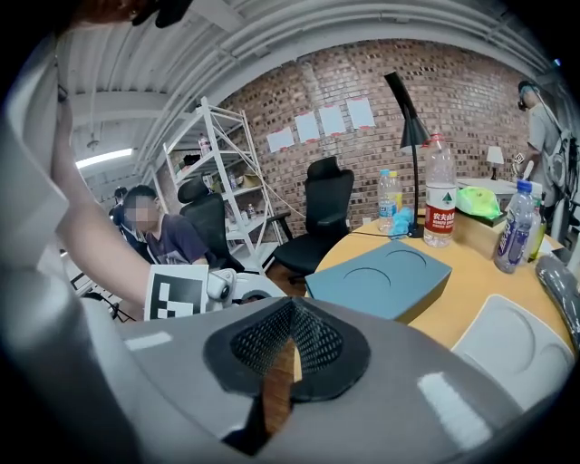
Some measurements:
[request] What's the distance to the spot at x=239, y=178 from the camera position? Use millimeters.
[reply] About 1377 millimeters
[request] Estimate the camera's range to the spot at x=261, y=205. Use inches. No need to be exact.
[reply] About 71 inches
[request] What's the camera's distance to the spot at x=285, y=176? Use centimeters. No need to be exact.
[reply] About 152 centimeters
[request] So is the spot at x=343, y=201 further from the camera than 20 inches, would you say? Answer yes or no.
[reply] Yes
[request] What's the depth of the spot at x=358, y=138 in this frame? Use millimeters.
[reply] About 1094 millimeters
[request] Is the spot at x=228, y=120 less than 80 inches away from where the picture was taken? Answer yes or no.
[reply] Yes
